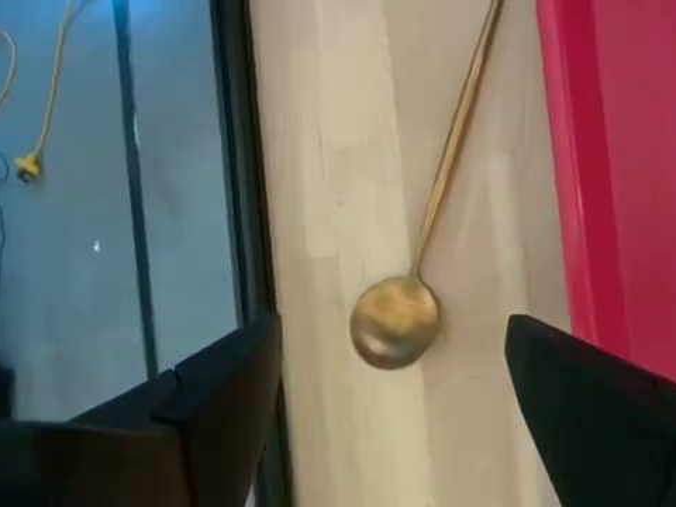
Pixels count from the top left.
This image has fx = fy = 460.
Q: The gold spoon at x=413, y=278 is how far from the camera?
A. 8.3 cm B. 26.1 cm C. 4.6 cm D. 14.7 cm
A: B. 26.1 cm
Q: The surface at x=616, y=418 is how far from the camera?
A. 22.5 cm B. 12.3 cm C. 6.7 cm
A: C. 6.7 cm
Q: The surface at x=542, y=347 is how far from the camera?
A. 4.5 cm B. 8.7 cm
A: B. 8.7 cm
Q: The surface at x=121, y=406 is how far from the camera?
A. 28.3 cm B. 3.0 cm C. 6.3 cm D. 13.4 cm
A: C. 6.3 cm
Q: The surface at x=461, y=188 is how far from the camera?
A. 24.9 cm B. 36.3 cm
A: A. 24.9 cm
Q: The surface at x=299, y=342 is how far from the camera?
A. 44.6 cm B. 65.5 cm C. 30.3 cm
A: C. 30.3 cm
